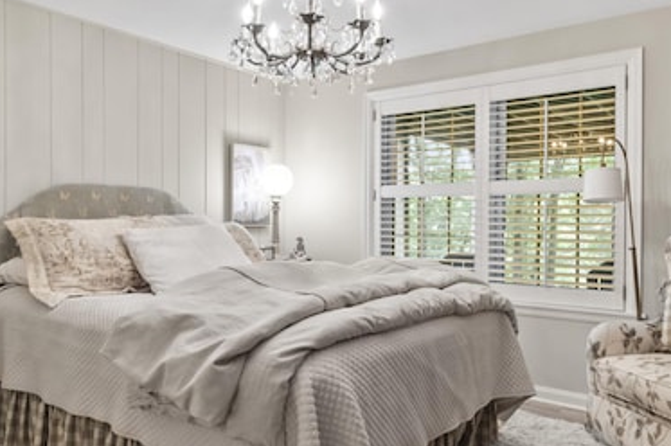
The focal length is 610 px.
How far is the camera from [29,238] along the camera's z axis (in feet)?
10.1

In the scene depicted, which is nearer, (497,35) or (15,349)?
(15,349)

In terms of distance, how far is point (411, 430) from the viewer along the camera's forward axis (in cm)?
212

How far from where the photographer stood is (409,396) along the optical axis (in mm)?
2165

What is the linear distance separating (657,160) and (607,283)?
31.6 inches

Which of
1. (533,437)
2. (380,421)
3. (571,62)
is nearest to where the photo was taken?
(380,421)

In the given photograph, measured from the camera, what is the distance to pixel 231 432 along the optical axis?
6.03 ft

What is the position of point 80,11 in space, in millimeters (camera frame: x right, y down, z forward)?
(-1543, -1276, 3573)

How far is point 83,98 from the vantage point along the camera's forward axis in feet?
12.3

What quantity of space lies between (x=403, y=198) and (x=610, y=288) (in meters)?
1.62

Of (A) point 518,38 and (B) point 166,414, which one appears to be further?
(A) point 518,38

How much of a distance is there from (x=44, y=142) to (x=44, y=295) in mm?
1216

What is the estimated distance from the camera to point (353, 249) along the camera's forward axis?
16.5ft

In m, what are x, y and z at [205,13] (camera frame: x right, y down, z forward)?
(-0.78, -1.27, 3.61)

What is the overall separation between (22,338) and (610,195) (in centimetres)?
315

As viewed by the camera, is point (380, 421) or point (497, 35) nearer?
point (380, 421)

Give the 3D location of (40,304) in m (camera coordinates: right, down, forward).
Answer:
(-1.36, 0.38, 2.76)

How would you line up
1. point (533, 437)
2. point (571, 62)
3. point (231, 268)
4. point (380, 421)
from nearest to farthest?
point (380, 421) → point (231, 268) → point (533, 437) → point (571, 62)

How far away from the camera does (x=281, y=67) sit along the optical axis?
8.95ft

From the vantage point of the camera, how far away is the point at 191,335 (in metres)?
2.03

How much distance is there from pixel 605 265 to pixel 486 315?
1.40m

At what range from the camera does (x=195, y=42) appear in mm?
4189

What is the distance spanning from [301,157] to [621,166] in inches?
100.0
